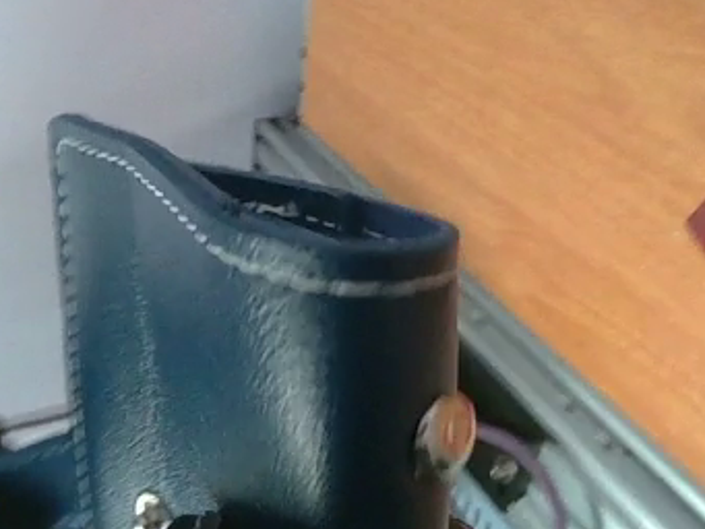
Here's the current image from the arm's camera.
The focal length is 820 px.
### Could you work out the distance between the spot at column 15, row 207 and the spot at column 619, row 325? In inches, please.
Just about 19.7 in.

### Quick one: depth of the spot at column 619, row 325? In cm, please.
The depth is 38.9 cm.

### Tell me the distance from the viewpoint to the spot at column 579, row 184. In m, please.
Approximately 0.395 m.

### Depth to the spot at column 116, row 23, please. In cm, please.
Estimated at 62.5 cm.

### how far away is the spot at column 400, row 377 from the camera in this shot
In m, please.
That's 0.073 m.

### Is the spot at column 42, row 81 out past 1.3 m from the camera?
No

